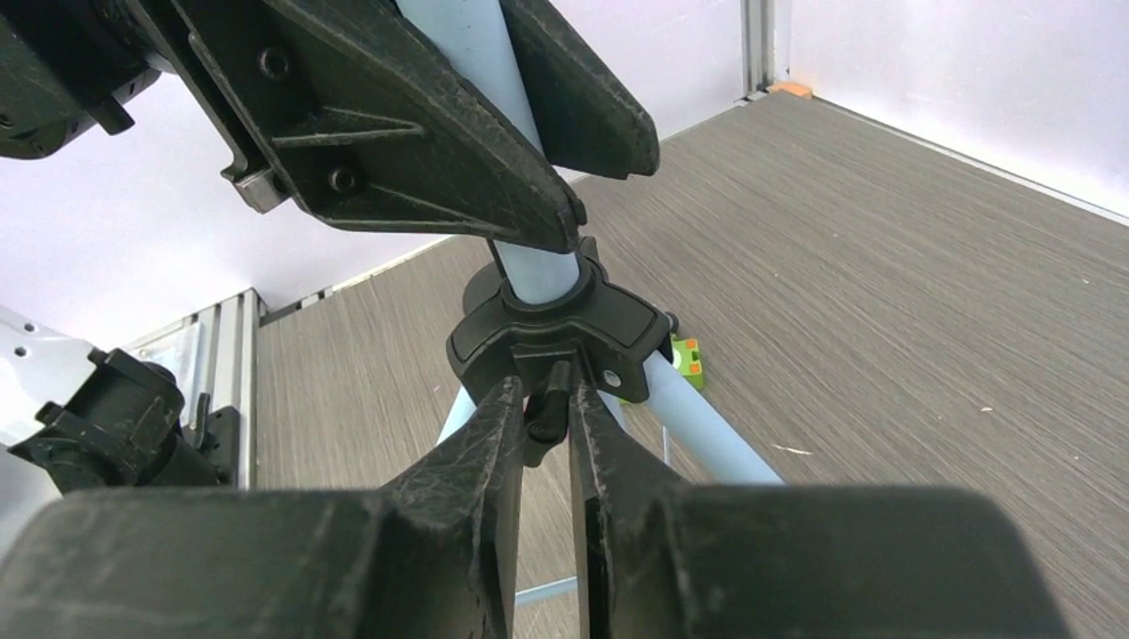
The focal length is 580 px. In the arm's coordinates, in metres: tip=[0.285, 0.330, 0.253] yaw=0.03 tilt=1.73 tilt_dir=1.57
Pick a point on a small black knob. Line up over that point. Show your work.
Small black knob: at (547, 416)
Spot straight below the gripper: (545, 396)
Offset right in the picture ≈ 0.001 m
Offset up in the picture ≈ -0.008 m
Picture right, in the arm's axes = (cos(yaw), sin(yaw)) = (cos(0.03), sin(0.03)) = (1.000, 0.030)
Picture up, in the arm's axes = (-sin(yaw), cos(yaw)) = (-0.030, 1.000)
Move = offset right × picture right + offset up × picture up = 0.001 × (1.000, 0.030) + (-0.008) × (-0.030, 1.000) = (0.001, -0.008) m
Target = tip + move = (0.285, 0.330) + (0.001, -0.008) = (0.286, 0.322) m
Length of the move = √(0.001² + (-0.008)²) = 0.008 m
Already lined up (within 0.02 m)? 0.008 < 0.02, so yes
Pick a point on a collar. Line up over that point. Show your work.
Collar: at (626, 333)
Spot straight below the gripper: (545, 396)
Offset right in the picture ≈ 0.023 m
Offset up in the picture ≈ 0.006 m
Picture right, in the arm's axes = (cos(yaw), sin(yaw)) = (cos(0.03), sin(0.03)) = (1.000, 0.030)
Picture up, in the arm's axes = (-sin(yaw), cos(yaw)) = (-0.030, 1.000)
Move = offset right × picture right + offset up × picture up = 0.023 × (1.000, 0.030) + 0.006 × (-0.030, 1.000) = (0.023, 0.007) m
Target = tip + move = (0.285, 0.330) + (0.023, 0.007) = (0.308, 0.337) m
Length of the move = √(0.023² + 0.007²) = 0.024 m
Already lined up (within 0.02 m)? 0.024 ≥ 0.02, so no
